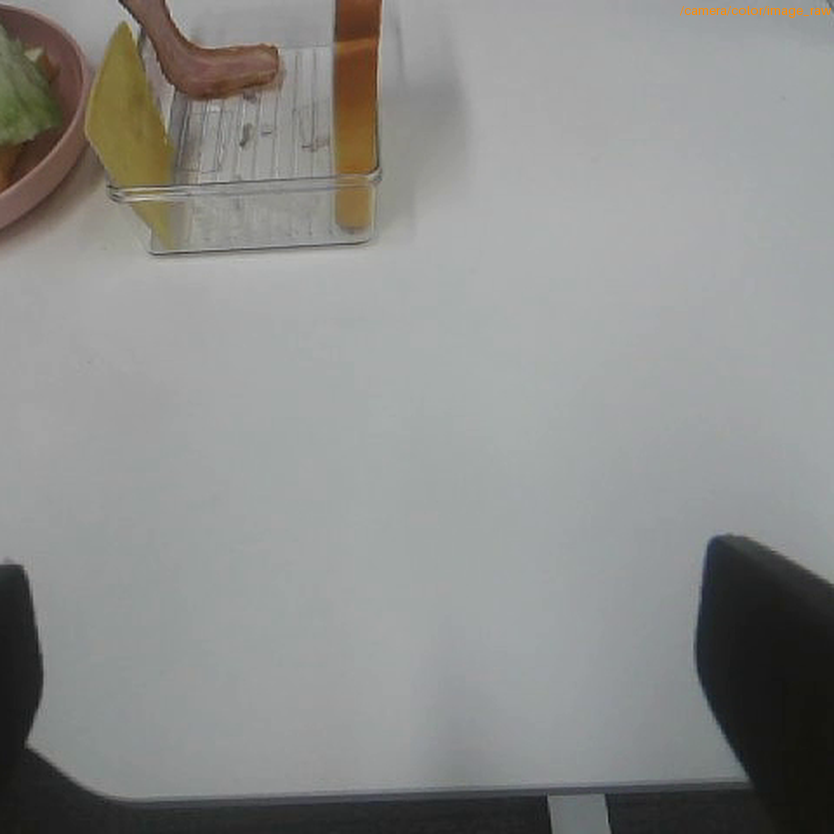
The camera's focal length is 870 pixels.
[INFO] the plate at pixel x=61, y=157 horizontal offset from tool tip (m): left 0.148
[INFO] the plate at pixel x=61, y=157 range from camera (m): 0.465
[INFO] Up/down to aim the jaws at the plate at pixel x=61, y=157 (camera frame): up
